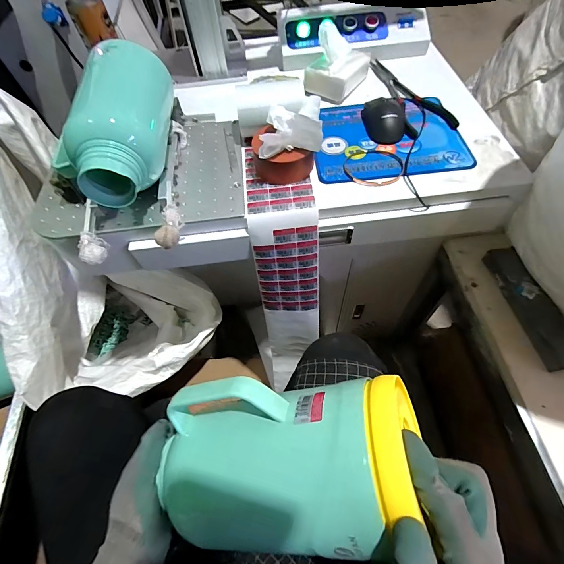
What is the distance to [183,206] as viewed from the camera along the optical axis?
502 mm

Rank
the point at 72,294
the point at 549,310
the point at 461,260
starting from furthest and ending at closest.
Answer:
the point at 72,294 → the point at 461,260 → the point at 549,310

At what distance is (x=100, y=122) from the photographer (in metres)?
0.433

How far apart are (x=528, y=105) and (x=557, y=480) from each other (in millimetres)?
763

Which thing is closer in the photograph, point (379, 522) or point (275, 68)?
point (379, 522)

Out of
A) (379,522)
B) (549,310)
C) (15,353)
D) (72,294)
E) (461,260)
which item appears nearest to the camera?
(379,522)

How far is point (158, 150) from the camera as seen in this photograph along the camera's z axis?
1.578 feet

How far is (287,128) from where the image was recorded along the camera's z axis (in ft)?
1.529

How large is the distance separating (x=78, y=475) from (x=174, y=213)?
0.437 meters

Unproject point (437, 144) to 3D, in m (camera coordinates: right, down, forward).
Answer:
(0.265, -0.234, 0.545)

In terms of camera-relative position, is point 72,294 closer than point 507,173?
No

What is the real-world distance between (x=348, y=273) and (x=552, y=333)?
33.5 centimetres

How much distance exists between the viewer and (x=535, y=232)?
0.455 meters

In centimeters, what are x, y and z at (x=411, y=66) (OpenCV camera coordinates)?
(27.6, -45.8, 68.2)

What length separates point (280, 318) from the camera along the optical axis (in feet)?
2.119

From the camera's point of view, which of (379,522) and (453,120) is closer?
(379,522)

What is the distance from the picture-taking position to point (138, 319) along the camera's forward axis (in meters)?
1.133

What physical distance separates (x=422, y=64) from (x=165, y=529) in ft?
2.954

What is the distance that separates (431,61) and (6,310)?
1020 millimetres

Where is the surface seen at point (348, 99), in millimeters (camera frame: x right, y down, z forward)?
(136, -373, 655)

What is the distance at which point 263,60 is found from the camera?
71.8 centimetres

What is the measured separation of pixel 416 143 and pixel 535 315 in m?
0.335

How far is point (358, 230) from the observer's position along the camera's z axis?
0.526 metres
